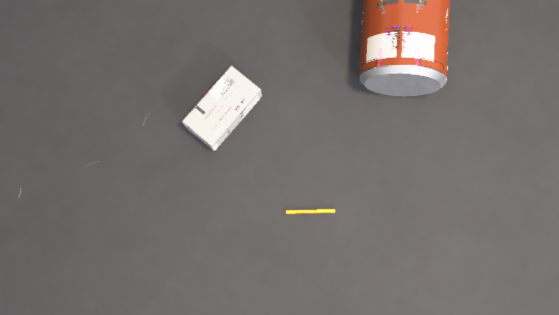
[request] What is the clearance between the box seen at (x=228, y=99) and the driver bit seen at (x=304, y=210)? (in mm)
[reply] 74
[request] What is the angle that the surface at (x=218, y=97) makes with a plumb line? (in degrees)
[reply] 90
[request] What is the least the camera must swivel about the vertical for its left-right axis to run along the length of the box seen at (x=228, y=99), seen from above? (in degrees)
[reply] 50
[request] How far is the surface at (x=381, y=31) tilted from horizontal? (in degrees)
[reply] 39
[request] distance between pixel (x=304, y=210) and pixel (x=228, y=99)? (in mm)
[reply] 105
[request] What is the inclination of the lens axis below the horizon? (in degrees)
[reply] 79
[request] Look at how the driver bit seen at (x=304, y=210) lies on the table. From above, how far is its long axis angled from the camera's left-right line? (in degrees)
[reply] 1
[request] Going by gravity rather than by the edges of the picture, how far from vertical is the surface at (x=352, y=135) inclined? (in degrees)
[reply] 90
